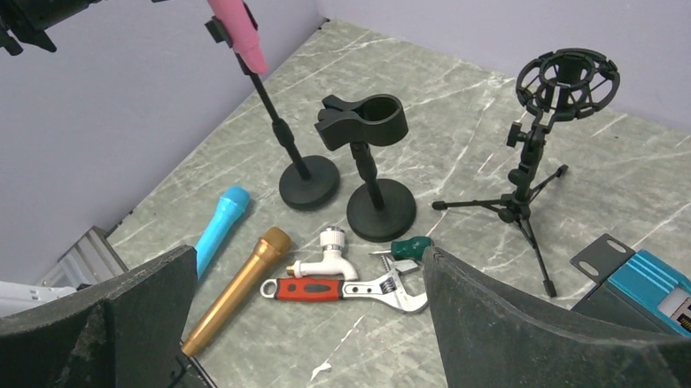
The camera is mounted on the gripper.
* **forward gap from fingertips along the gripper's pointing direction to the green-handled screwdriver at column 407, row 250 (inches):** 8.7
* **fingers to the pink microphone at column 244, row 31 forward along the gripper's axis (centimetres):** 31.1
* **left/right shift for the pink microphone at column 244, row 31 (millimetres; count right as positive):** -77
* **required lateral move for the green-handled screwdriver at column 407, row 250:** right
